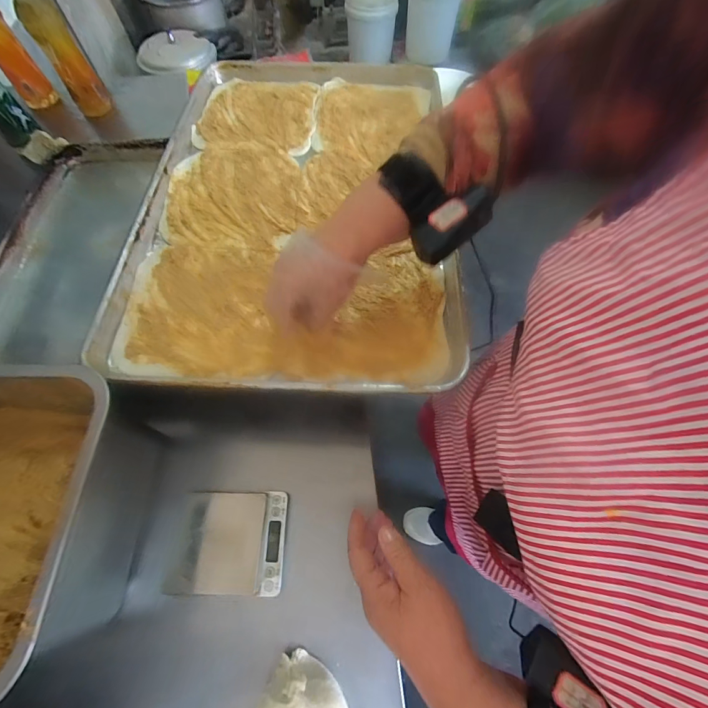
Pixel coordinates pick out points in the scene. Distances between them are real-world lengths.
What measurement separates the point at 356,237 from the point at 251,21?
2421mm

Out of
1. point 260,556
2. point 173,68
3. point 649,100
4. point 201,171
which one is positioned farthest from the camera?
point 173,68

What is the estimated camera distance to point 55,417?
412 millimetres

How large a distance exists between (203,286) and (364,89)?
0.480m

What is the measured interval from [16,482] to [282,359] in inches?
11.82

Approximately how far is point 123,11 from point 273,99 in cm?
154.2

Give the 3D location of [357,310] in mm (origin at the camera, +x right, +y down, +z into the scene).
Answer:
(4, -51, 408)

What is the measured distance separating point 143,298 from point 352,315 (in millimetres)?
252

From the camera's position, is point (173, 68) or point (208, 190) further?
point (173, 68)

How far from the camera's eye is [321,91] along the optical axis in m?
0.605

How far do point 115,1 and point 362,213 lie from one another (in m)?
1.988

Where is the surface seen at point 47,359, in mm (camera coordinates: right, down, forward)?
(-372, 7, 423)

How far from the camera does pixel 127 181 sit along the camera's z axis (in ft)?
1.784

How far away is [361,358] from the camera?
378 mm

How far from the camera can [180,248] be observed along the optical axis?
0.450 metres

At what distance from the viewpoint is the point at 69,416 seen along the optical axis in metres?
0.418

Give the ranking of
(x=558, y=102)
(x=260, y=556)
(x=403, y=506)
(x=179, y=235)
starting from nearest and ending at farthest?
(x=558, y=102) < (x=260, y=556) < (x=179, y=235) < (x=403, y=506)

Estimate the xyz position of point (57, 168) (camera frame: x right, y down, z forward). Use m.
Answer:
(-0.476, -0.299, 0.561)

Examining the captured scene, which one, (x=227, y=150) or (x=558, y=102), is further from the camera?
(x=227, y=150)

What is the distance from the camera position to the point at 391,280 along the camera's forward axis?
0.430 m

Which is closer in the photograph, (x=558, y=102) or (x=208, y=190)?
(x=558, y=102)

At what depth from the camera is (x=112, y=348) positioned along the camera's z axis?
388 millimetres

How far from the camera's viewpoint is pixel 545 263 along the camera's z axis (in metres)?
0.245
